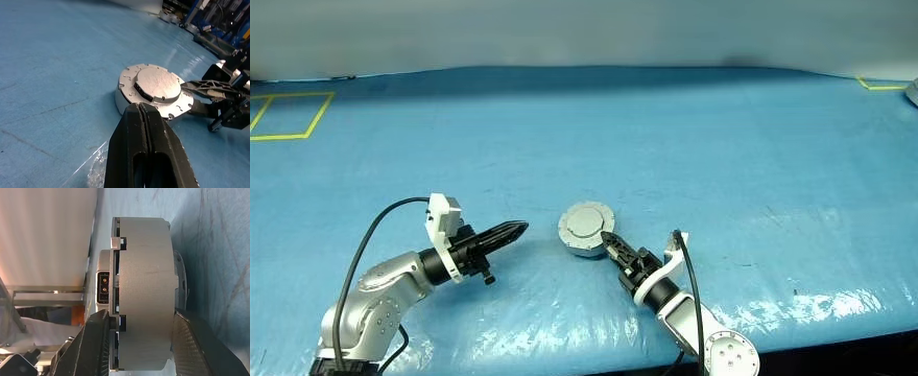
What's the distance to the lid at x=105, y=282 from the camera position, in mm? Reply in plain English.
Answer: Maybe 107 millimetres.
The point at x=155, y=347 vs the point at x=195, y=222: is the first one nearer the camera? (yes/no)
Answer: Yes.
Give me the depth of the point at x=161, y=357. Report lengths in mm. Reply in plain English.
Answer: It's about 100 millimetres away.
